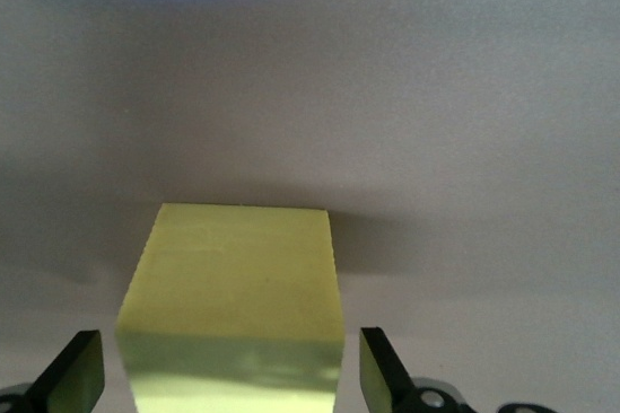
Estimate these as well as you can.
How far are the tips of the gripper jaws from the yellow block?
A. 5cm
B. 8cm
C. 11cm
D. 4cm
A
